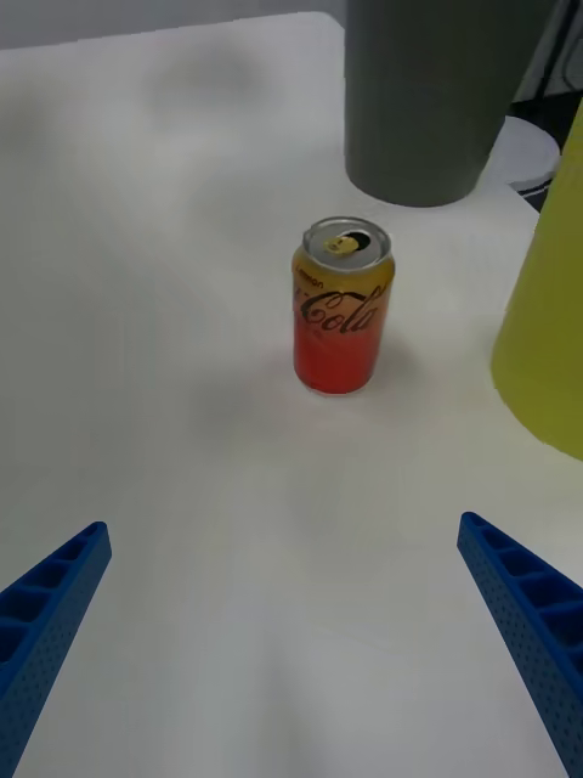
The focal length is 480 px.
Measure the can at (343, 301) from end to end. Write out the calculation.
Real size ≈ 12.7 cm
Endpoints: (343, 216), (343, 394)
Apparent size = 394 - 216 = 178 px
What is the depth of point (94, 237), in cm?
49.3
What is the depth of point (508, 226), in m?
0.503
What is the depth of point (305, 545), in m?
0.305
